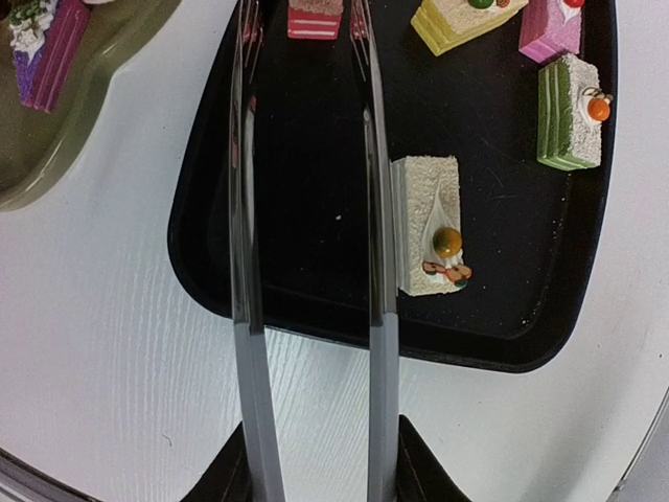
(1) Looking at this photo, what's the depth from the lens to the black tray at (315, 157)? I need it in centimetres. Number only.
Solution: 18.6
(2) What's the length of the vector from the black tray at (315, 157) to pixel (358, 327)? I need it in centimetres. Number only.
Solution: 9.2
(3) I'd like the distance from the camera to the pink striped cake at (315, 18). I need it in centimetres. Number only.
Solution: 15.2
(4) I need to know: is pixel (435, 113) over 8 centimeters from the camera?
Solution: Yes
